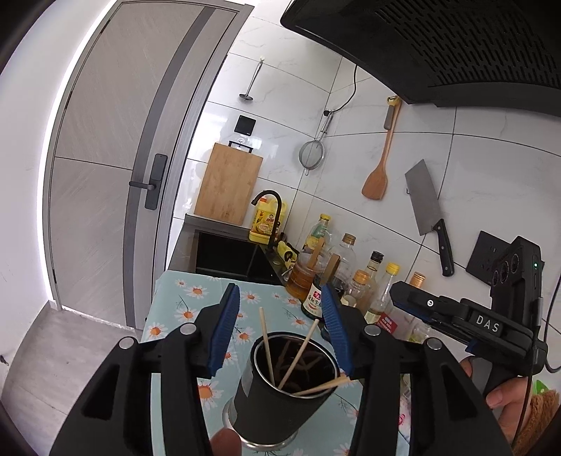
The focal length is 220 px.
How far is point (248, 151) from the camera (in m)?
1.00
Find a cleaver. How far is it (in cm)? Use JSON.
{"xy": [427, 211], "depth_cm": 42.9}
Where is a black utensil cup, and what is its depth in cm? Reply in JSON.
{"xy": [267, 417], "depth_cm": 17.4}
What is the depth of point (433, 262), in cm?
40.3
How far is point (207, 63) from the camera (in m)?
0.78
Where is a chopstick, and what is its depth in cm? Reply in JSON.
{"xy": [314, 325], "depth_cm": 25.9}
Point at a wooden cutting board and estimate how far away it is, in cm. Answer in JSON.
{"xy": [230, 174], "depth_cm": 99.8}
